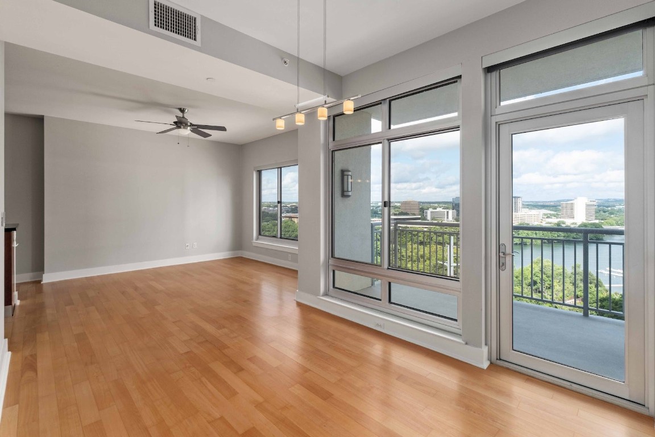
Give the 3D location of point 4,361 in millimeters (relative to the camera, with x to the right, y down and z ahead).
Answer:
(-2682, 1182, 2531)

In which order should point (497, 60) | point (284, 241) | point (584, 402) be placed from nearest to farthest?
point (584, 402)
point (497, 60)
point (284, 241)

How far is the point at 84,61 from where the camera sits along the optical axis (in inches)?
114

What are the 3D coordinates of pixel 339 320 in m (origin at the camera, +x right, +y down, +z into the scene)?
(0.14, 1.25, 3.74)

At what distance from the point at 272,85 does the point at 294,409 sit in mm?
3184

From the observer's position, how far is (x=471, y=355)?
274 cm

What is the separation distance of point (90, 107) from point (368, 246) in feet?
16.4

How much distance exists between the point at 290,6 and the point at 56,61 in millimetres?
2727

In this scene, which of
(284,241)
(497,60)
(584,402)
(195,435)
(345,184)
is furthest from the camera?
(284,241)

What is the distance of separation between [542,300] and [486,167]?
4.06ft

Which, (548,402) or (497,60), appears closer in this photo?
(548,402)

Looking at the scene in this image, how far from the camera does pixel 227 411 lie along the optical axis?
6.78 ft

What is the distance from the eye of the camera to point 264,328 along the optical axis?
349 cm

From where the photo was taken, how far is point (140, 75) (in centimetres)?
321

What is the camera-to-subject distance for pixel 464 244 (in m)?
2.87

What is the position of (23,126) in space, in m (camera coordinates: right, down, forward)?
(-5.47, -1.66, 5.48)

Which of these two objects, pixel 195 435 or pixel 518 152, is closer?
pixel 195 435

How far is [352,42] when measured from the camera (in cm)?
318

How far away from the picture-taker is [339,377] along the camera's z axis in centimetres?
249

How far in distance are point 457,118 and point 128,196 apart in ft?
21.2

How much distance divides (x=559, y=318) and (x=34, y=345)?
4.88 metres

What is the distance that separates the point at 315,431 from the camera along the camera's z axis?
1895mm
